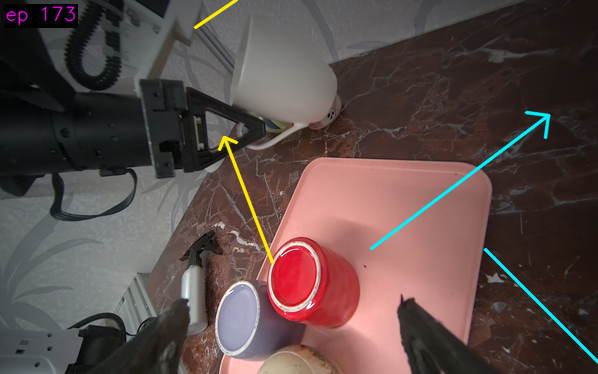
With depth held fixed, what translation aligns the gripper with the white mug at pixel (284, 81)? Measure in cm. left 0.4 centimetres, up 8.3 centimetres
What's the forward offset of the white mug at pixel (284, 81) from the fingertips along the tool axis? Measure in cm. 15.3 centimetres
